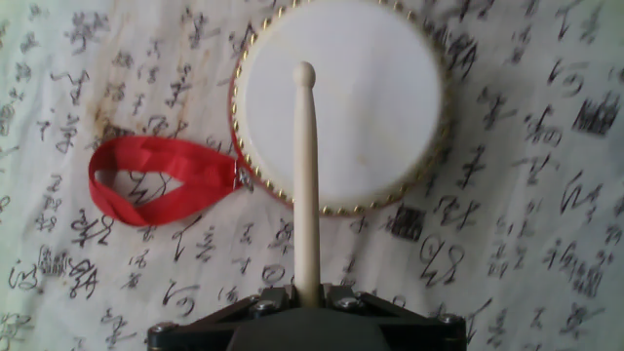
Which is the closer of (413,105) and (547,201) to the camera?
(413,105)

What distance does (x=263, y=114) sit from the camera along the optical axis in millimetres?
321

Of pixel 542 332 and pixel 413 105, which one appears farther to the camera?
pixel 542 332

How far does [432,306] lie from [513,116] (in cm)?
20.3

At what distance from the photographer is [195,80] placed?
0.43 metres

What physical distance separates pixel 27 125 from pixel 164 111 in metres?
0.14

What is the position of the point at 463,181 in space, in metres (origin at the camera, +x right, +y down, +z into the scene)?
(0.147, 0.010, 0.435)

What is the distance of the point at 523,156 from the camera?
433 millimetres

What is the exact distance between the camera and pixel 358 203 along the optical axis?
12.89 inches

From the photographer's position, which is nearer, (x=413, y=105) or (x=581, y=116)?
(x=413, y=105)

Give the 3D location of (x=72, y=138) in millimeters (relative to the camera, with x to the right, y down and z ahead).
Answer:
(-240, -32, 439)

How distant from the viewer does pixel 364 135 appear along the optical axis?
1.050 ft

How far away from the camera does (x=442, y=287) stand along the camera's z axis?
43.9cm

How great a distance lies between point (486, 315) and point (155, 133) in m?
0.38

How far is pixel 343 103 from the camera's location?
31.8cm

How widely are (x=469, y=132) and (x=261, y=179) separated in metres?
0.22

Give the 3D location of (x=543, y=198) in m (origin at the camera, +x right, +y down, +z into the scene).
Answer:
(0.224, 0.027, 0.434)

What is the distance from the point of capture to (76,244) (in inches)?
17.42

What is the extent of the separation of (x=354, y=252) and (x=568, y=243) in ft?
0.69

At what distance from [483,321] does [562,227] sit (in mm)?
121

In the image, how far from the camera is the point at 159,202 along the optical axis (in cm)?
43.7
